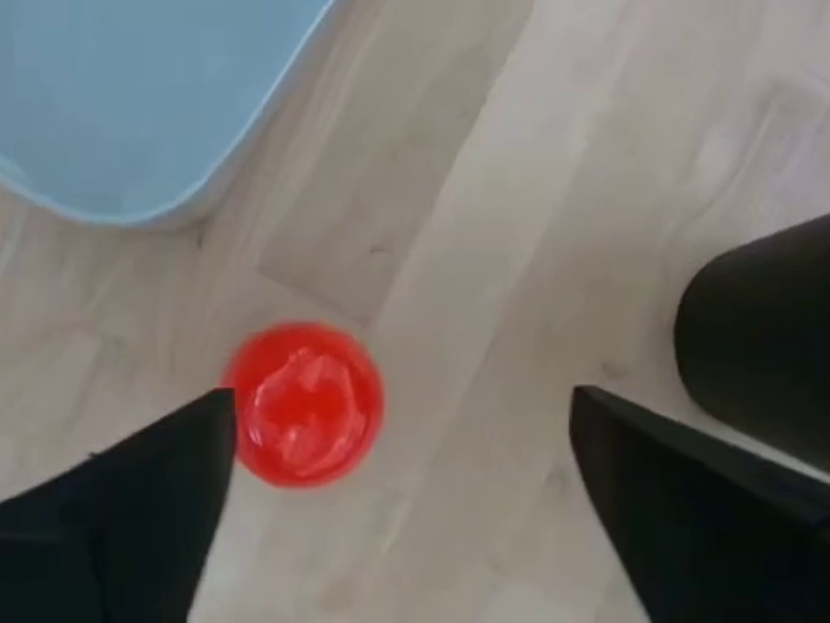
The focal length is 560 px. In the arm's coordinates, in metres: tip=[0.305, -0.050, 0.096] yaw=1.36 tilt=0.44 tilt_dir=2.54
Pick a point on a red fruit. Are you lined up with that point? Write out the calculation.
Red fruit: pixel (303, 404)
Where the gripper would land: (345, 383)
Gap right in the image ≈ -0.013 m
Gap up in the image ≈ -0.006 m
Image right, in the arm's axes = (cos(yaw), sin(yaw)) = (cos(1.36), sin(1.36)) = (0.209, 0.978)
Image up, in the arm's axes = (-sin(yaw), cos(yaw)) = (-0.978, 0.209)
Move = gap right · image right + gap up · image up = -0.013 · (0.209, 0.978) + (-0.006) · (-0.978, 0.209) = (0.003, -0.014) m
Target = tip + move = (0.305, -0.050) + (0.003, -0.014) = (0.308, -0.064) m
Length of the move = √(0.003² + (-0.014)²) = 0.014 m
Lined up (within 0.02 m)? 0.014 < 0.02, so yes
